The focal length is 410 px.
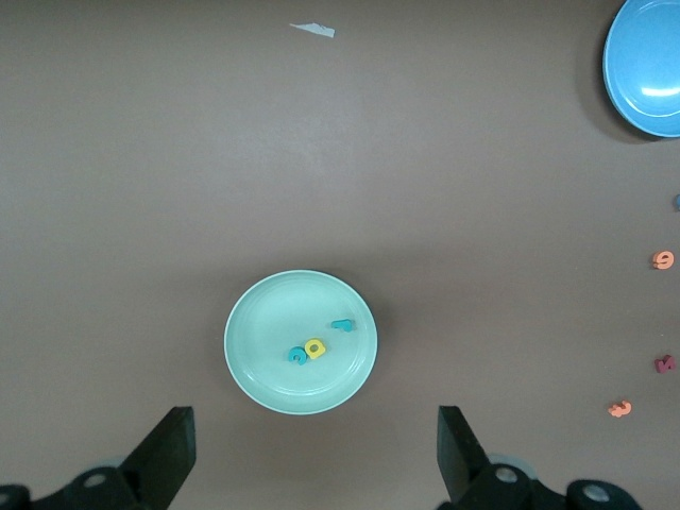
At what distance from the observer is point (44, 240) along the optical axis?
51.6cm

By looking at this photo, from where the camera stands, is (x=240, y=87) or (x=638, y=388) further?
(x=638, y=388)

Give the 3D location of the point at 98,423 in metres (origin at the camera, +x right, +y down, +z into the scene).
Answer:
(-0.336, 0.225, 0.560)

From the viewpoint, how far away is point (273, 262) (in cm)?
54.2

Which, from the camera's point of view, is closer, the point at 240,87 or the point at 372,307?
the point at 240,87

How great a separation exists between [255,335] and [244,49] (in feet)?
1.18

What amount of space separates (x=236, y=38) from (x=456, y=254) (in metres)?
0.39

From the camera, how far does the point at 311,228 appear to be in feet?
1.76

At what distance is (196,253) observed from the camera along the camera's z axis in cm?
53.2

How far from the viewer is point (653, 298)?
23.12 inches

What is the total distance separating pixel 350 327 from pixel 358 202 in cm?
16.6

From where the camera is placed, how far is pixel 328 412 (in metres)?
0.58

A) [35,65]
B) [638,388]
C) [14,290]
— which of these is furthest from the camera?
[638,388]

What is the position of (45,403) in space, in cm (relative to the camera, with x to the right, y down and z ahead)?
(-40.2, 19.4, 55.0)

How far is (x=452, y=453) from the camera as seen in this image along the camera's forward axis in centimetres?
12.9

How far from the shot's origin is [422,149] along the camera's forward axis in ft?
1.74

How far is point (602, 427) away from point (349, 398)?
397 millimetres

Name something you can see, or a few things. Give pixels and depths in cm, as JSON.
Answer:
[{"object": "green plate", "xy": [267, 320], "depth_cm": 54.9}]
